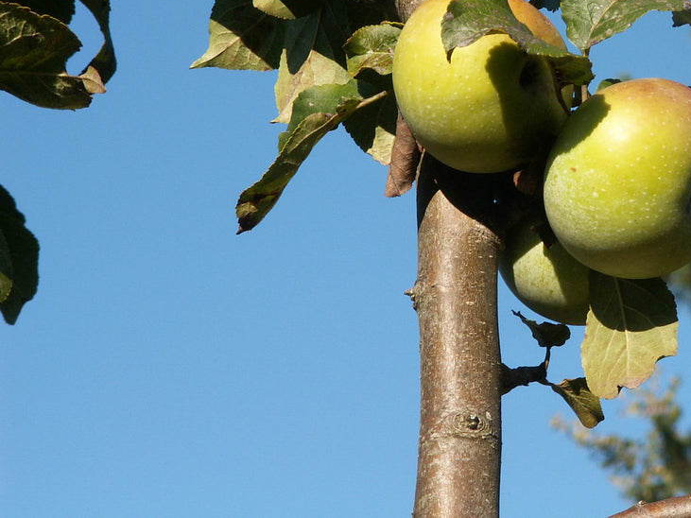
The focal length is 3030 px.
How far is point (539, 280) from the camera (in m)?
1.162
